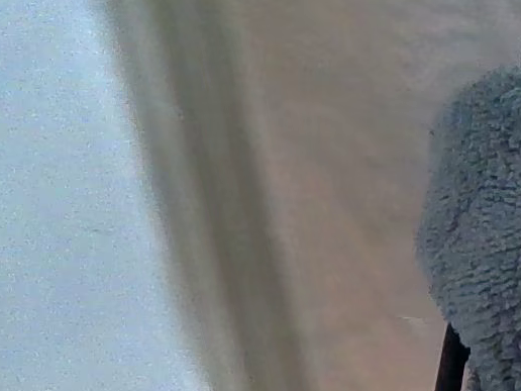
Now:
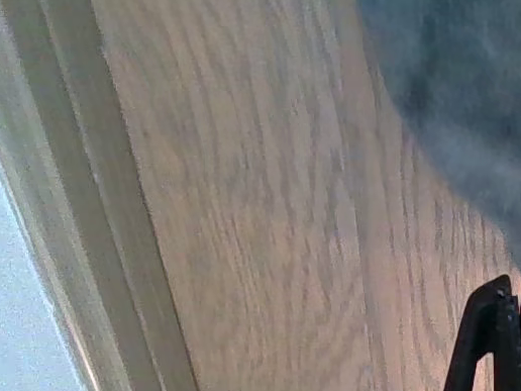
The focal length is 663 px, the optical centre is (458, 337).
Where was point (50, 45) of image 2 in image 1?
out of view
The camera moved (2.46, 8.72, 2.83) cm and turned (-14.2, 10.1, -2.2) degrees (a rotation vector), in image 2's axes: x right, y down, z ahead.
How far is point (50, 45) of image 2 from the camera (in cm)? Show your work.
Same point in image 1: out of view, so can't triangulate
Depth by eye ~ 27.4 cm
